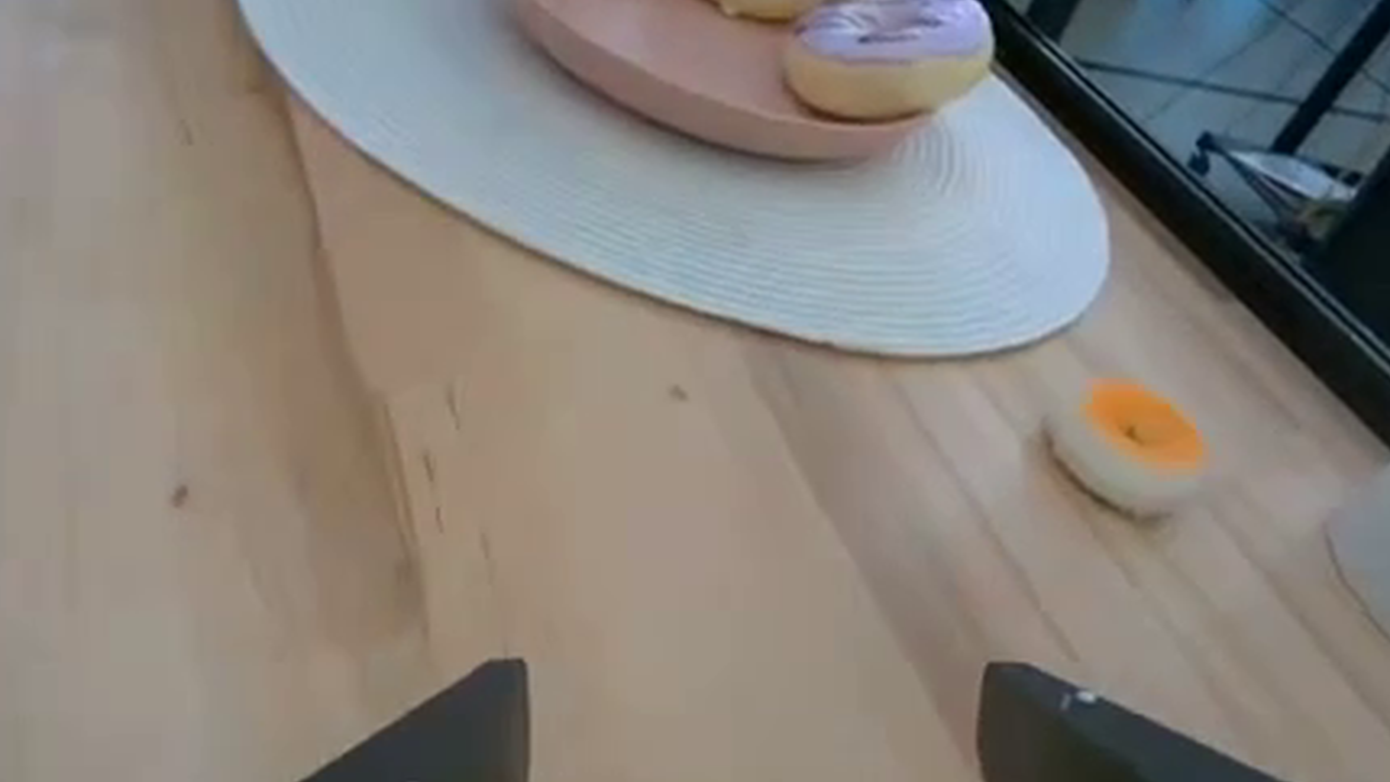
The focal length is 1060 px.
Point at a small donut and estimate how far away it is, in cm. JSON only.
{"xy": [890, 50], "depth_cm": 39.1}
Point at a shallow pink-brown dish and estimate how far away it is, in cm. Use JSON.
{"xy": [638, 63], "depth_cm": 37.2}
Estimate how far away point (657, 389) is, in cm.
29.1
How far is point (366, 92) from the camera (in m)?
0.342
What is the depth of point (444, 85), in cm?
36.0
